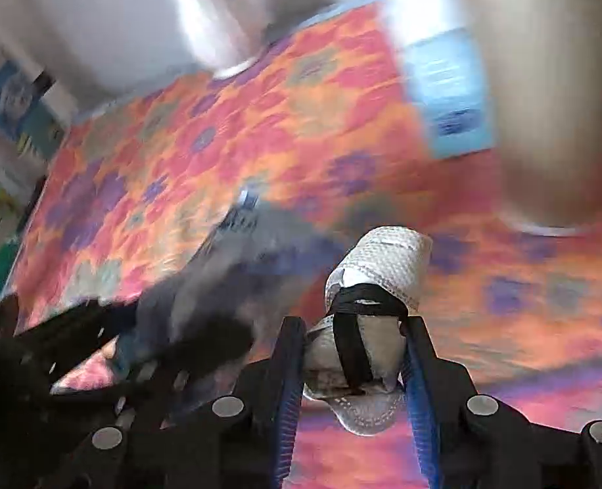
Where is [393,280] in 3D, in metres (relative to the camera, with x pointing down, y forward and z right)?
(0.011, 0.124, 0.029)

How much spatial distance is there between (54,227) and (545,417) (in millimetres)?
550

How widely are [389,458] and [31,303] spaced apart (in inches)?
16.49

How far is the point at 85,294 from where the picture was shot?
0.348 meters

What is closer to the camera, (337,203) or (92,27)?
(337,203)

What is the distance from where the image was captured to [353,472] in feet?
0.564

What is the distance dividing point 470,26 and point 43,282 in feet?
1.558

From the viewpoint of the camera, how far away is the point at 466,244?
8.28 inches

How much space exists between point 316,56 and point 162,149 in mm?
198

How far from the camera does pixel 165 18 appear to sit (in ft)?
1.732

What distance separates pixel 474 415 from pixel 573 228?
0.536 feet

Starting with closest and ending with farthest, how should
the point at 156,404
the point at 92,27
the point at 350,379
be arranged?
the point at 350,379 → the point at 156,404 → the point at 92,27

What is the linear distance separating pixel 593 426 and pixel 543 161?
136 millimetres

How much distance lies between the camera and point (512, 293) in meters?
0.183

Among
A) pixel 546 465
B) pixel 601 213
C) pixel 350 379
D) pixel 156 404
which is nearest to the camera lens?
pixel 546 465

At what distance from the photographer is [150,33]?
0.550m

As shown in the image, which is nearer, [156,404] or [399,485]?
[156,404]

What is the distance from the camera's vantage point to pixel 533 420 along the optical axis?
5.78 inches

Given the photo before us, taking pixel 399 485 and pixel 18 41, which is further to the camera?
pixel 18 41

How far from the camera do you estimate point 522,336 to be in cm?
17.0

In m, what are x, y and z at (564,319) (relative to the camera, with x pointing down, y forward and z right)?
(0.038, 0.163, 0.124)

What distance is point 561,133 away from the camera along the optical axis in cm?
14.2

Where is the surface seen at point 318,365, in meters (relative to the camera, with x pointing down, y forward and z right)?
(0.034, 0.110, 0.004)
